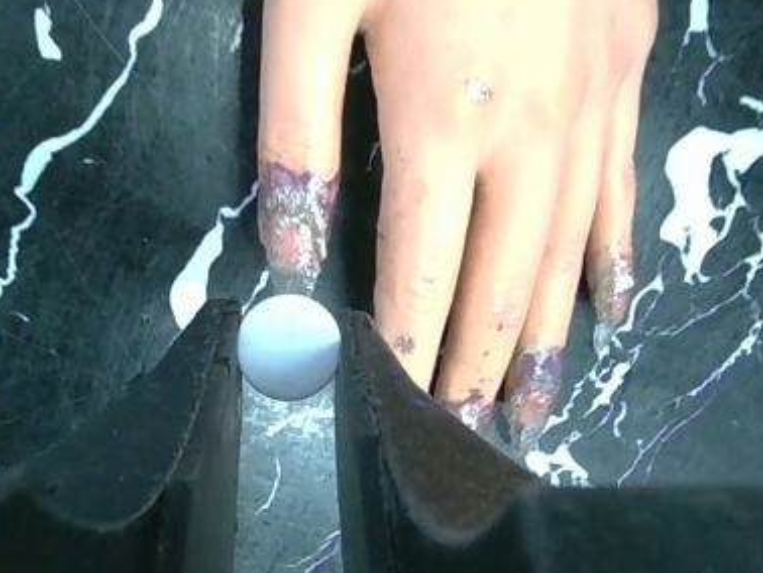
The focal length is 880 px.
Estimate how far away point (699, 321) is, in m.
0.228
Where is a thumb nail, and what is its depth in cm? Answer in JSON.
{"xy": [295, 200], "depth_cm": 17.9}
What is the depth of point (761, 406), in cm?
23.6
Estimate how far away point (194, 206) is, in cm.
20.0
